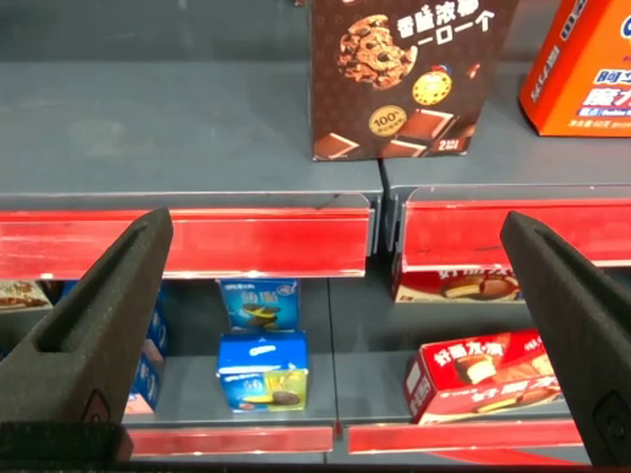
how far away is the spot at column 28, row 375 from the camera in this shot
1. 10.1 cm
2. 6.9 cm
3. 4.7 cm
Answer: 2. 6.9 cm
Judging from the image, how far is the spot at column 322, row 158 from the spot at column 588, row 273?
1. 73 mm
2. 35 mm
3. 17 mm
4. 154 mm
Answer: 4. 154 mm
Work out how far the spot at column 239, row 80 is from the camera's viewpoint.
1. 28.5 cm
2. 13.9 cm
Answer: 1. 28.5 cm
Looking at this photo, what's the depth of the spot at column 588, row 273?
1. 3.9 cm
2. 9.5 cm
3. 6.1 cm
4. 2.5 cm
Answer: 2. 9.5 cm
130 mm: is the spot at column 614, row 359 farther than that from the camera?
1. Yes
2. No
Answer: 2. No
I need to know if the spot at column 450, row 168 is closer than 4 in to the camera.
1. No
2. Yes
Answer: 1. No
